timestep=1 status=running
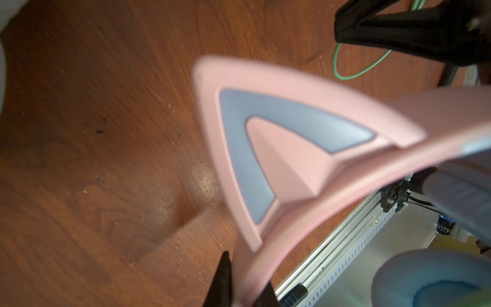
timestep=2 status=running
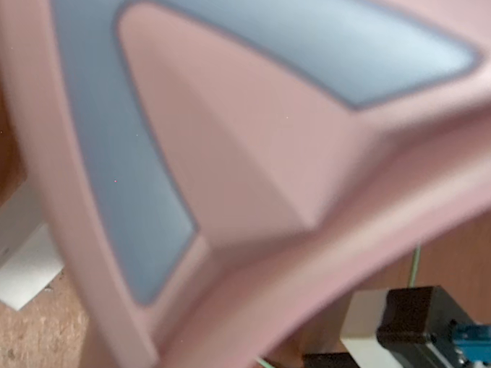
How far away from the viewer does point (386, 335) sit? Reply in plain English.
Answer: Estimated at 12 inches.
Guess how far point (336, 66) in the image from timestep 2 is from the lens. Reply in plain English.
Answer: Maybe 2 inches.
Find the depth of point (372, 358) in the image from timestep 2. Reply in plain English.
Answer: It's about 13 inches away.
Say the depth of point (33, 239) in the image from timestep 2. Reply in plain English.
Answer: 6 inches or so.
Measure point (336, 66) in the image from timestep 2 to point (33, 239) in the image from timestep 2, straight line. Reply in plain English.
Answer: They're about 6 inches apart.
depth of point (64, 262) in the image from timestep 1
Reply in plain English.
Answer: Estimated at 5 inches.
